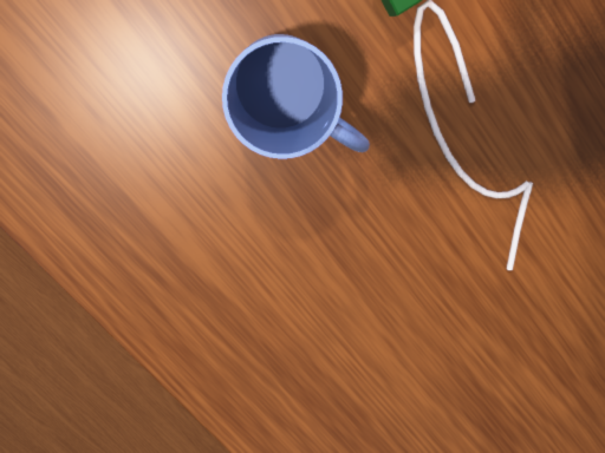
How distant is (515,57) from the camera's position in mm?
485

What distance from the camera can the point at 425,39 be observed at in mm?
477

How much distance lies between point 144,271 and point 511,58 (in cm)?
35.5

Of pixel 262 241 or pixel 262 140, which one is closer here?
pixel 262 140

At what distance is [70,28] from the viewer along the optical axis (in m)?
0.46

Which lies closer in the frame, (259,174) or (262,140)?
(262,140)

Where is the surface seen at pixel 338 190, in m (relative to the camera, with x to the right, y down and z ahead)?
(0.031, -0.031, 0.513)

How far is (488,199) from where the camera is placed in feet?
1.72

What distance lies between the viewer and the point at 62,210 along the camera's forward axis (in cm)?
50.7

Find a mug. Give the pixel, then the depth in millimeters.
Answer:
(286, 99), 483 millimeters

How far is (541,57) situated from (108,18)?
1.125ft

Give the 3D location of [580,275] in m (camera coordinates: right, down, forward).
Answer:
(0.254, 0.045, 0.550)

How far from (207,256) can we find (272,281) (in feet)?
0.20

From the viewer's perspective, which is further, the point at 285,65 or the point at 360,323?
the point at 360,323

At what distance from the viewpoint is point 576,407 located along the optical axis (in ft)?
1.96

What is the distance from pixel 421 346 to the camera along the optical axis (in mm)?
565

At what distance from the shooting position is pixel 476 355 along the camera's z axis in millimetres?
572

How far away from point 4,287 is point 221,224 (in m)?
1.04
